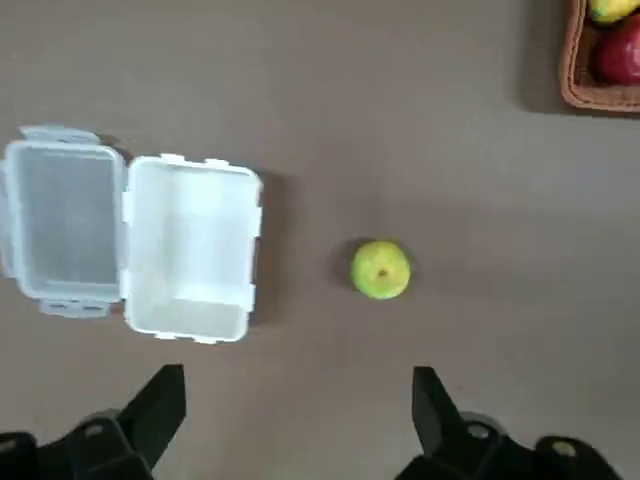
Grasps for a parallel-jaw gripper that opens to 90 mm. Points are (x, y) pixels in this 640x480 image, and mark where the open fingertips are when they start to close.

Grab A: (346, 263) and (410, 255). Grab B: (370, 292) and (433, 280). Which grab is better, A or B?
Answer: A

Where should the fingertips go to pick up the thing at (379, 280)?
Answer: [[351, 285], [406, 251]]

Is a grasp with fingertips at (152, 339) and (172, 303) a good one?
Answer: Yes

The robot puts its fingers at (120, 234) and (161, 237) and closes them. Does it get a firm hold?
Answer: Yes

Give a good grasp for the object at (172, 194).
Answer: [[235, 246], [275, 239]]

